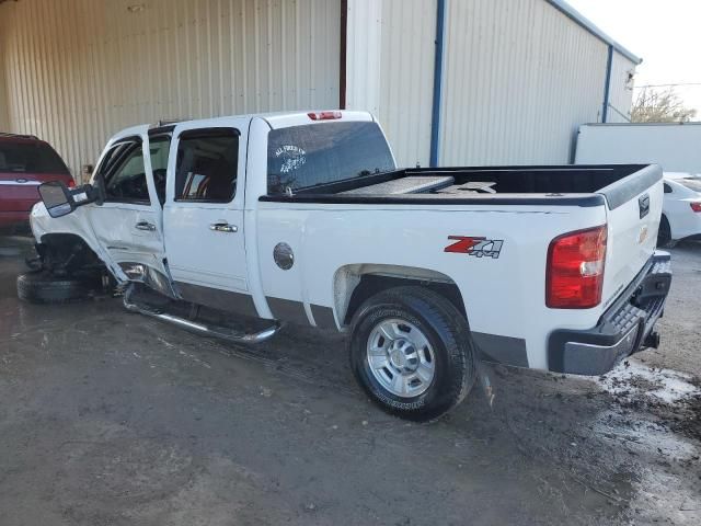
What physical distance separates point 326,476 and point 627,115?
23.8 meters

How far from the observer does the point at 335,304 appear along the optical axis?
145 inches

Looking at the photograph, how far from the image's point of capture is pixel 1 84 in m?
16.2

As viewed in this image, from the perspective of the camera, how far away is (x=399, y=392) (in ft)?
11.7

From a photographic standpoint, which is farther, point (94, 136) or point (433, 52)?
point (94, 136)

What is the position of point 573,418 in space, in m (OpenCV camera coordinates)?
(1.49, 1.04, 3.64)

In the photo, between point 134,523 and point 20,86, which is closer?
point 134,523

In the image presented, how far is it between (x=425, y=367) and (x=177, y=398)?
1.82 m

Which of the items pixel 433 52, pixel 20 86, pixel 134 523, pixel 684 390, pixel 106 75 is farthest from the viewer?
pixel 20 86

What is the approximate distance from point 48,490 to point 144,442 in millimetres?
588

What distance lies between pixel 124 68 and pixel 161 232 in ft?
28.7

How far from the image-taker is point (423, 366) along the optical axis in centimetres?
346

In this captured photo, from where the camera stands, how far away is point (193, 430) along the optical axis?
3.50 m

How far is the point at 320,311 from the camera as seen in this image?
377cm

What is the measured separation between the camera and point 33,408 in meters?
3.80

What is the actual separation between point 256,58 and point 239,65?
1.50 ft

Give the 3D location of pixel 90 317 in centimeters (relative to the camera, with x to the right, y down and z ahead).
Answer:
(-280, 58, 584)

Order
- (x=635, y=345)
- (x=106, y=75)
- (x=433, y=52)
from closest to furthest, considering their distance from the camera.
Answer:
1. (x=635, y=345)
2. (x=433, y=52)
3. (x=106, y=75)

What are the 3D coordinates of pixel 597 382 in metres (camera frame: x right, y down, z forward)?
(1.91, 0.93, 4.19)

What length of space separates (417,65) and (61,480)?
778 cm

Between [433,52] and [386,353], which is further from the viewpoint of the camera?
[433,52]

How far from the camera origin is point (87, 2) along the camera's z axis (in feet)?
40.5

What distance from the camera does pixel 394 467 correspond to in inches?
121
